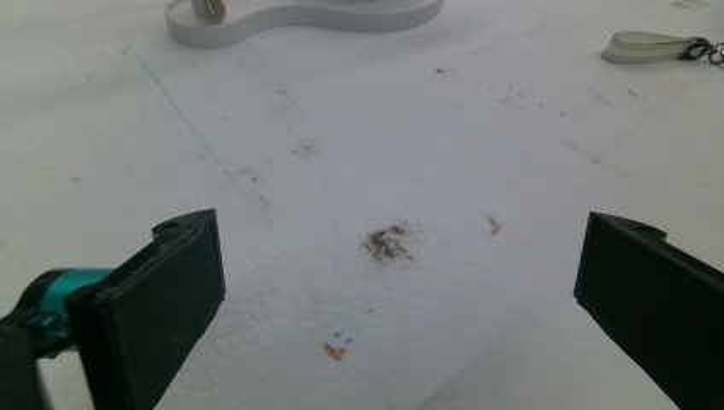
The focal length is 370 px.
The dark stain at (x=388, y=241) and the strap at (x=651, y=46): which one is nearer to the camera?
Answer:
The dark stain is closer.
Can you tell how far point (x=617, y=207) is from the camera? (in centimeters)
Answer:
Roughly 20.2 centimetres.
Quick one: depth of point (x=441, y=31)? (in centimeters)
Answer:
31.1 centimetres or so.
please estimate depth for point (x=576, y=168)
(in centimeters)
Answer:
Its depth is about 22.0 centimetres.
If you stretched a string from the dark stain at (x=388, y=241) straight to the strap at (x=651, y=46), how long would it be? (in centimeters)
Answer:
Close to 29.0 centimetres.
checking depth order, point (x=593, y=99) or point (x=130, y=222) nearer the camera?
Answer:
point (x=130, y=222)
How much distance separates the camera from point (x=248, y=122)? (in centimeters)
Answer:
It's roughly 22.0 centimetres from the lens.
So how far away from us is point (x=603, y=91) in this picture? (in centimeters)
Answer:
The camera is 27.6 centimetres from point (x=603, y=91).
